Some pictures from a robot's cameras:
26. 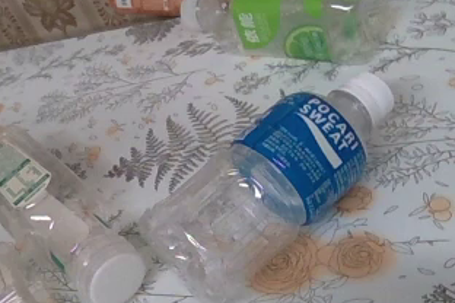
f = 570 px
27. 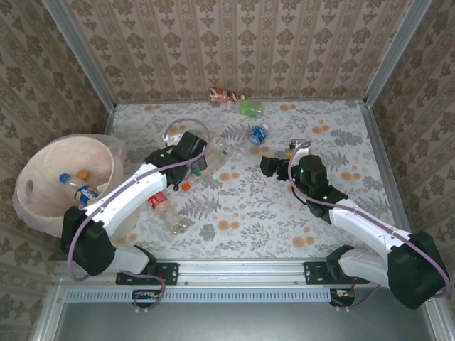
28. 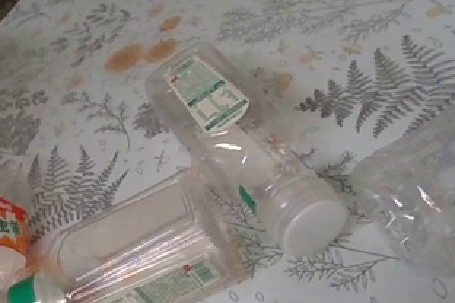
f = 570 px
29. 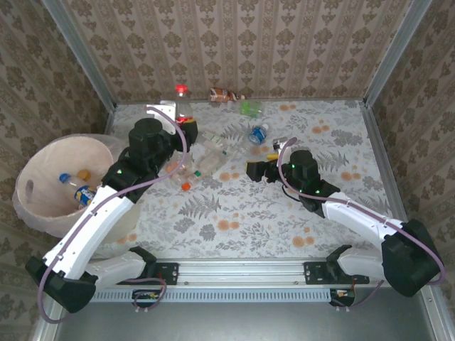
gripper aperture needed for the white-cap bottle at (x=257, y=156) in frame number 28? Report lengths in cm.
Around 5.5 cm.

